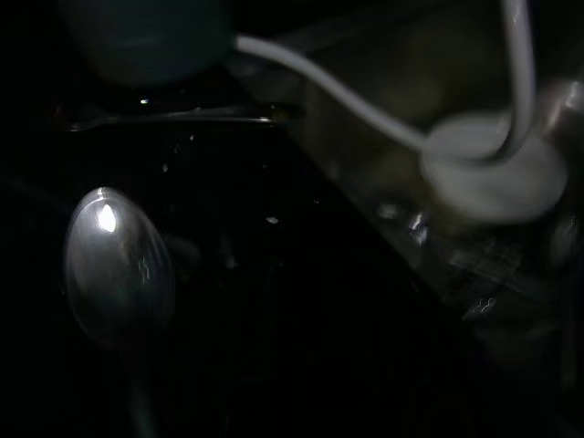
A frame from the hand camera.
The camera's distance to the surface at (542,176) comes out to 41 centimetres.
The camera's distance to the surface at (251,78) comes out to 28 centimetres.
The camera's distance to the surface at (387,198) comes out to 43 centimetres.
The camera's distance to the surface at (73,125) comes out to 21 centimetres.
The camera's distance to the surface at (173,303) comes out to 10 centimetres.
The camera's distance to the surface at (113,202) comes out to 11 centimetres.
The camera is separated from the surface at (417,245) by 40 centimetres.
